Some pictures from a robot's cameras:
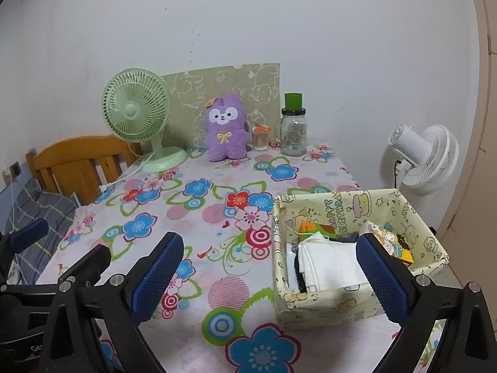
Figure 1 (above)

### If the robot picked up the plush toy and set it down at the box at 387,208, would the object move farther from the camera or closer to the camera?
Closer.

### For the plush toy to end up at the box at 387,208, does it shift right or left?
Right.

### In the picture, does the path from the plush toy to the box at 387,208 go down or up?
Down.

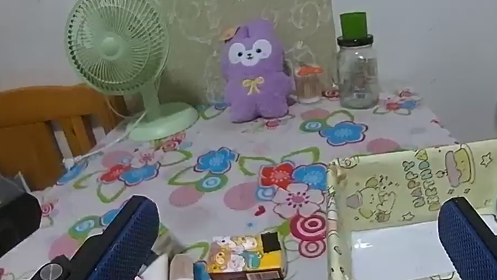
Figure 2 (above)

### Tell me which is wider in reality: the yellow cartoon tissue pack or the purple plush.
The purple plush.

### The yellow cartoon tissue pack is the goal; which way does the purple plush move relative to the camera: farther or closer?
Closer.

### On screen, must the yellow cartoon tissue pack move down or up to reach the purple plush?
Up.

